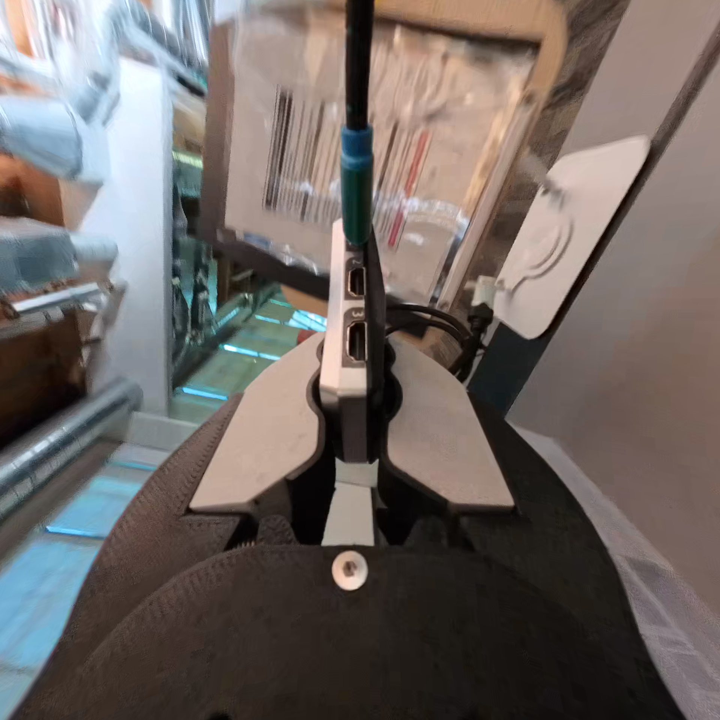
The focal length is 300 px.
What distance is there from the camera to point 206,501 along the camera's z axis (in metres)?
0.064

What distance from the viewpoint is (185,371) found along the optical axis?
4485 mm

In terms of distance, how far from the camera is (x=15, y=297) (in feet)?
5.863

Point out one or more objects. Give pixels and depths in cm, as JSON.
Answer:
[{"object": "blue collar", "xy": [357, 141], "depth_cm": 8.7}, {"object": "white HDMI switch", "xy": [342, 374], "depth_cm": 8.2}]

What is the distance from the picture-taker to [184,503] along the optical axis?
64 mm

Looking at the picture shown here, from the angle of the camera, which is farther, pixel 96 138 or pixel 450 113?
pixel 96 138

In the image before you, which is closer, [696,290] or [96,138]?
[696,290]

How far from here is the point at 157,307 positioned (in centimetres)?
269.4

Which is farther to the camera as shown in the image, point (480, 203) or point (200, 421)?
point (200, 421)

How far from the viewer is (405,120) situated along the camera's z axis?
1.002 ft

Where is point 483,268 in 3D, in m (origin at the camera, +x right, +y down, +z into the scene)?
(0.262, -0.194, 0.641)

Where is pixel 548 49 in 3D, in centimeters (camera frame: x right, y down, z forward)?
(16.0, -26.4, 25.6)

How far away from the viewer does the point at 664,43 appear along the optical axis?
0.999 ft

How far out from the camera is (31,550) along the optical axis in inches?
89.41

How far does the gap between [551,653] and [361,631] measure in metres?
0.026

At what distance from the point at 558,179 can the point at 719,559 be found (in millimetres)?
433

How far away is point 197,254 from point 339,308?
15.161 ft

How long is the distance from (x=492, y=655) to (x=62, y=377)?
13.588 ft
